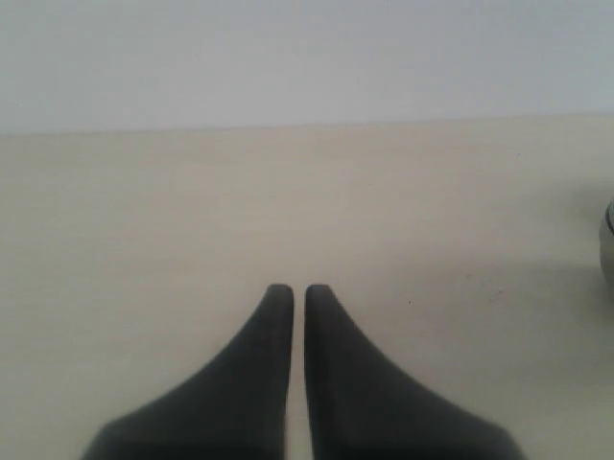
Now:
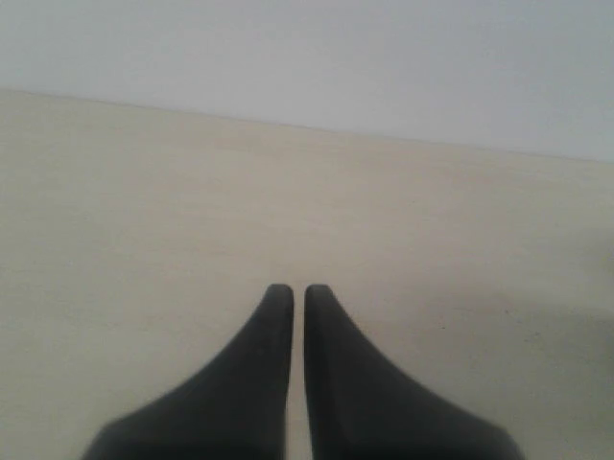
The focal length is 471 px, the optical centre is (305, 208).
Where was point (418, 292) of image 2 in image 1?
[383, 274]
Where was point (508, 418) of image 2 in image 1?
[482, 380]
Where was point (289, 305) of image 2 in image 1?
on the gripper
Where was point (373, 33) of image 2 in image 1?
[305, 25]
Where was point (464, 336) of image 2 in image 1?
[432, 309]
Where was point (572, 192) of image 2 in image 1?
[521, 151]
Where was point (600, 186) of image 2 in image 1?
[547, 141]
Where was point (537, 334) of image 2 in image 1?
[501, 294]
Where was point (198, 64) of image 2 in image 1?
[135, 83]
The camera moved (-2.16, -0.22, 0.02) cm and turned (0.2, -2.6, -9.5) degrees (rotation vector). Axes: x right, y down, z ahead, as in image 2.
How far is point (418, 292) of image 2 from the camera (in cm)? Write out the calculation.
Same point in image 1: (383, 274)
Lens distortion: small
Corrected for the turn = (383, 274) rotated by (-0.2, 2.6, 9.5) degrees = (393, 290)
Disparity in x = 393 - 418 = -25 px
Pixels from centre = 393 - 305 = 88 px
Depth = (focal length × move right - pixels from centre × move ahead) / disparity = (471 × (-2.16) - 88 × 0.02) / (-25) = (-1017.36 - 1.76) / (-25) = -1019.12 / (-25) = 40.8 cm
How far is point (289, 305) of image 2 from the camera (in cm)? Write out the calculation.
Same point in image 1: it moves with the camera, so can't triangulate
Depth ≈ 9.9 cm
